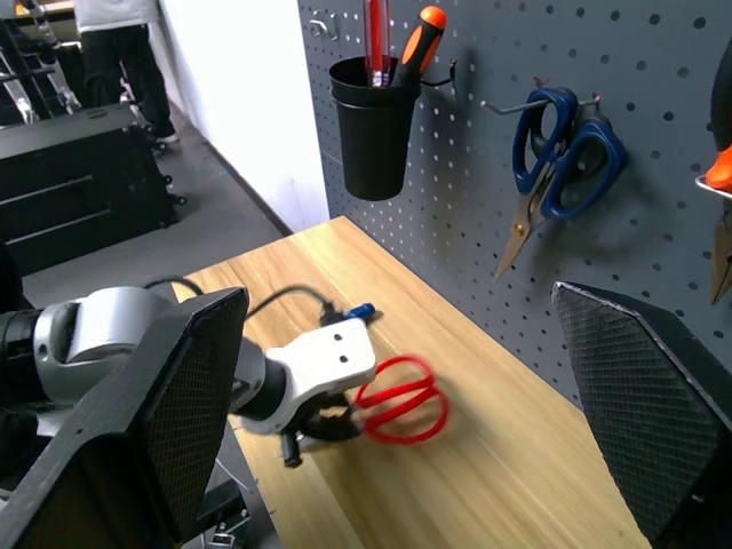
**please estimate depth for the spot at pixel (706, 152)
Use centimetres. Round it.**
26 cm

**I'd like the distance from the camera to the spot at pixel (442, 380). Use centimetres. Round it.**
47 cm

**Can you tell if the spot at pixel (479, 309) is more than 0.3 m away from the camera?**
yes

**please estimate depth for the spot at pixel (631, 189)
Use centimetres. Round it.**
30 cm

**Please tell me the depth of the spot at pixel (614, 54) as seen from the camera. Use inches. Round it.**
11 in

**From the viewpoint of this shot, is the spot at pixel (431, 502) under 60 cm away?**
yes

